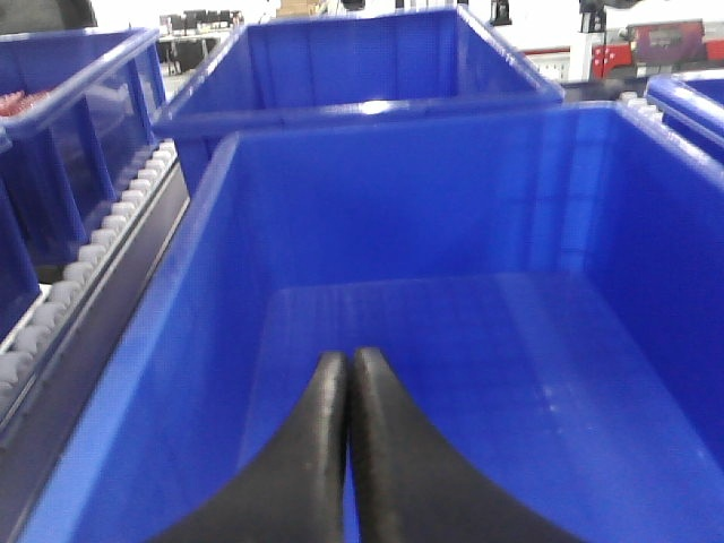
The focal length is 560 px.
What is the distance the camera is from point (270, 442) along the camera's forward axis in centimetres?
8.2

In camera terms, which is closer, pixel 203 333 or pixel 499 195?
pixel 203 333

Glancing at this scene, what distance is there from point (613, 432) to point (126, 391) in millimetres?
310

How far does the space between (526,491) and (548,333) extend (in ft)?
0.508

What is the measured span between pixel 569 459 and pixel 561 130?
25.3cm

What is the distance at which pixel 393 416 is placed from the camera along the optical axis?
88 mm

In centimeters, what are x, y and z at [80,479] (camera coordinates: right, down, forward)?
(-8.8, 7.7, 18.7)

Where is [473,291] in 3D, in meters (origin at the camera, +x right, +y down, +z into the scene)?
(0.116, 0.041, 0.516)

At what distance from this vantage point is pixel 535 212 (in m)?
0.496

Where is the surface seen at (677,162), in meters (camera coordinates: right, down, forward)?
(0.215, -0.055, 0.367)

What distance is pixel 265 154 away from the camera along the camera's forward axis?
465 mm

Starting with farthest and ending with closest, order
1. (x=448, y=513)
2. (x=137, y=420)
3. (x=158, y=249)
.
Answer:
1. (x=158, y=249)
2. (x=137, y=420)
3. (x=448, y=513)

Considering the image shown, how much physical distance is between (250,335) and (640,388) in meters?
0.288

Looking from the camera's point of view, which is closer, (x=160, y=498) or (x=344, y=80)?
(x=160, y=498)

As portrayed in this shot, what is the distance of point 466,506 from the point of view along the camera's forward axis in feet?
0.213

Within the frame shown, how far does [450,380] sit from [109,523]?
278 millimetres

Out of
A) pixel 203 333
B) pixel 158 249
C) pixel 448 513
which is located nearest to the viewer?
pixel 448 513

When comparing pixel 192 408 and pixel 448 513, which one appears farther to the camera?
pixel 192 408

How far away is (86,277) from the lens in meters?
0.569

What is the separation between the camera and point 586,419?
1.263 feet

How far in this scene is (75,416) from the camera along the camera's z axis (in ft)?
1.456

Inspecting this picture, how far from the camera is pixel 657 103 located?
474 millimetres

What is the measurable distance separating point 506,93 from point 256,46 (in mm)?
452
